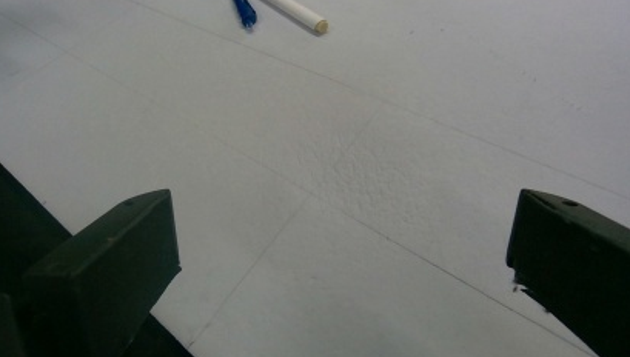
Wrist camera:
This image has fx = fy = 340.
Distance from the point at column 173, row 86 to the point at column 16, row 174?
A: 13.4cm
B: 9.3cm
A
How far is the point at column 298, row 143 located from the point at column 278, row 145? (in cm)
1.4cm
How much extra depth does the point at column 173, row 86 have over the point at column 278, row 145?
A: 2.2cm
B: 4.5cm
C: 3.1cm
B
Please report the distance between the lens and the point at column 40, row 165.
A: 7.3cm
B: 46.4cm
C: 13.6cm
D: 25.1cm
D
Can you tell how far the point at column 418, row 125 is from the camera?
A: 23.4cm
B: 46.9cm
A
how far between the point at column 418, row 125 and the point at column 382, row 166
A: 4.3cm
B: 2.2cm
A
